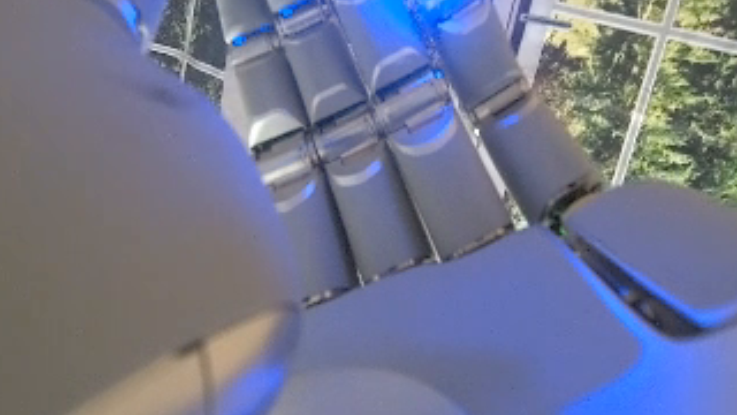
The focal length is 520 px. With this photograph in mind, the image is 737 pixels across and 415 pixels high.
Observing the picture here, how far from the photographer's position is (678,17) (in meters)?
0.48

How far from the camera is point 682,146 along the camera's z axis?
506mm

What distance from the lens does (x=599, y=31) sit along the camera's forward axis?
521 millimetres

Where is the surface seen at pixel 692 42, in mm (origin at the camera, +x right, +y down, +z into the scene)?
(321, -150, 483)

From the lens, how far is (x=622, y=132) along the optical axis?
1.742 feet

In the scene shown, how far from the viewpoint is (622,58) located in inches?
20.34

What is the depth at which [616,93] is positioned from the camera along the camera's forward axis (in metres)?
0.53

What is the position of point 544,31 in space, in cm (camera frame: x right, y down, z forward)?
(19.7, -18.1, 55.0)

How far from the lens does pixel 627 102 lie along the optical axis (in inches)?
20.58

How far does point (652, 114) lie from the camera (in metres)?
0.51

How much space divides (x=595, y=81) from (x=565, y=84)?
0.03 metres

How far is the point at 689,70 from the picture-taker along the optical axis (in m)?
0.49

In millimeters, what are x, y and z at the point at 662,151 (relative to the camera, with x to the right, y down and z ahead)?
(302, -54, 516)
